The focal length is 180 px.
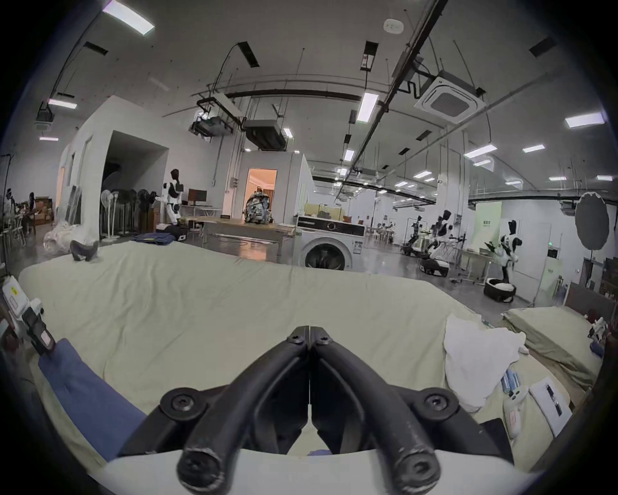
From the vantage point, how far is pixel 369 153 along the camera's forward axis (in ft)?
24.13

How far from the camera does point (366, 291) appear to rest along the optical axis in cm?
75.2

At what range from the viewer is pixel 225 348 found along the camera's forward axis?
32.7 cm

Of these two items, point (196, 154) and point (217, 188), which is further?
point (217, 188)

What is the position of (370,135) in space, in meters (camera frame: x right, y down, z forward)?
(1.923, -3.481, 4.785)

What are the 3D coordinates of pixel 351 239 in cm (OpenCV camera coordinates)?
(35.4, -6.5, 151.0)

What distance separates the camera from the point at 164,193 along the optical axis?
2918 mm

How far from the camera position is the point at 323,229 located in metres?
1.51

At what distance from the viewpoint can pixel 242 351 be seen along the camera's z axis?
13.13 inches

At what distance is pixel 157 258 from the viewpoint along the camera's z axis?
701mm

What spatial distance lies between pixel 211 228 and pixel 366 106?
385.5cm

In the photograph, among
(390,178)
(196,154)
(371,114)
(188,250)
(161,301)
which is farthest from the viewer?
(390,178)

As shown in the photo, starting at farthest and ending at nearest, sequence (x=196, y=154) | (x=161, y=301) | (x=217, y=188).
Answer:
(x=217, y=188)
(x=196, y=154)
(x=161, y=301)

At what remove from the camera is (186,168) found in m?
4.42

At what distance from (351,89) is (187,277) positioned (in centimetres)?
561.1

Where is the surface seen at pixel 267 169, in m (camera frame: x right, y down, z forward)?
(-1.500, -2.855, 6.226)

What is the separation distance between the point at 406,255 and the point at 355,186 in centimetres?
345.5

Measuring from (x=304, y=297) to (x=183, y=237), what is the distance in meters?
3.83

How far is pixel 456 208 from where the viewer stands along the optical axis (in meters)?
4.98

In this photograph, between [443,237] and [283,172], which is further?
[283,172]

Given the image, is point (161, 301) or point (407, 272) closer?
point (161, 301)

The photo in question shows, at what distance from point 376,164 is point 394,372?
892.2 centimetres

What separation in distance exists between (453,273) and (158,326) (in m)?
5.59
